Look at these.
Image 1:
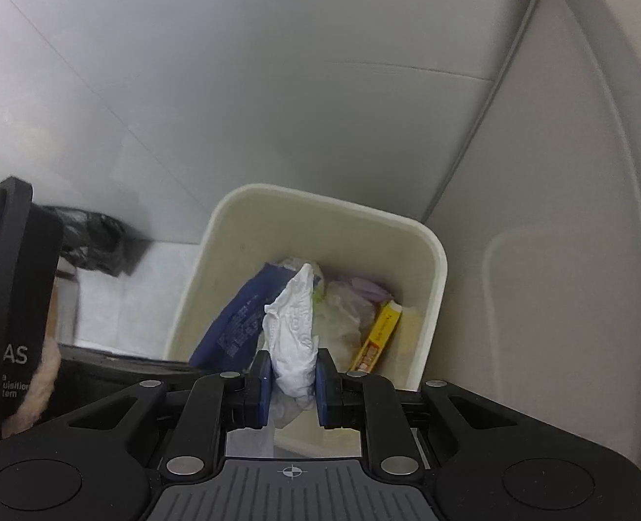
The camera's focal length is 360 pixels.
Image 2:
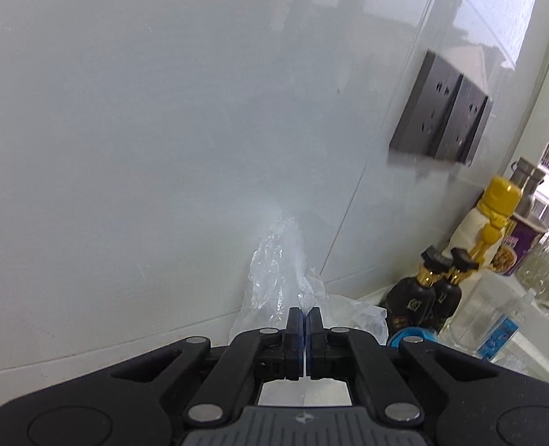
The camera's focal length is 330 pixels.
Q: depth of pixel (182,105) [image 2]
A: It's roughly 135mm from the lens.
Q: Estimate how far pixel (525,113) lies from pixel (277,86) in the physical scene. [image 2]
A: It's about 532mm.
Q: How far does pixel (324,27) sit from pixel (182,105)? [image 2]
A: I'd say 86mm.
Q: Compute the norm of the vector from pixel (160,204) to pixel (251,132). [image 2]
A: They're about 58mm apart.
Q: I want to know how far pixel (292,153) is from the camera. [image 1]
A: It's about 312mm away.
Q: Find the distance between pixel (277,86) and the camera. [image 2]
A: Its depth is about 159mm.
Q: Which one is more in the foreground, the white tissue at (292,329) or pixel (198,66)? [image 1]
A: Should be the white tissue at (292,329).
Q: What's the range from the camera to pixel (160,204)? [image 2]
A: Around 157mm.
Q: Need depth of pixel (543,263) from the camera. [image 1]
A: It's roughly 174mm from the lens.
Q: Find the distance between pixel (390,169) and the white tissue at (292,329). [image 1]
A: 233mm or so.
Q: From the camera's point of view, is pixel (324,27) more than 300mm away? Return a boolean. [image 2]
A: false
